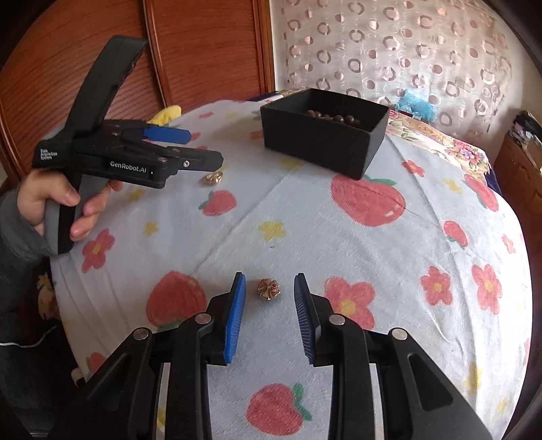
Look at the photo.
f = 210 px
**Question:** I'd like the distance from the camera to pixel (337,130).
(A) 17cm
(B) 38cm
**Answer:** (A) 17cm

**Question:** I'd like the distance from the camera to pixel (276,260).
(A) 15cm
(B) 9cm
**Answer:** (A) 15cm

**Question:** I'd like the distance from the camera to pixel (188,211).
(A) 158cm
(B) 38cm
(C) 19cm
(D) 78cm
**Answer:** (C) 19cm

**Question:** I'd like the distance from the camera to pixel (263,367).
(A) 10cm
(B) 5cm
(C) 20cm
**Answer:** (A) 10cm

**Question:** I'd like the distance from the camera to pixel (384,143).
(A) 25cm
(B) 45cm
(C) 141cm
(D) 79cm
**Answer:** (A) 25cm

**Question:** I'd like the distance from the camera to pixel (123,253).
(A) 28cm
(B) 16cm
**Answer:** (B) 16cm

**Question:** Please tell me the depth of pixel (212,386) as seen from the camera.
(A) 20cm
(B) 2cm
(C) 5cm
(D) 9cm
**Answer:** (D) 9cm

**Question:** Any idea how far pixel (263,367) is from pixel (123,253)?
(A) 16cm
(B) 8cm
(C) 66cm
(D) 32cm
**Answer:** (A) 16cm

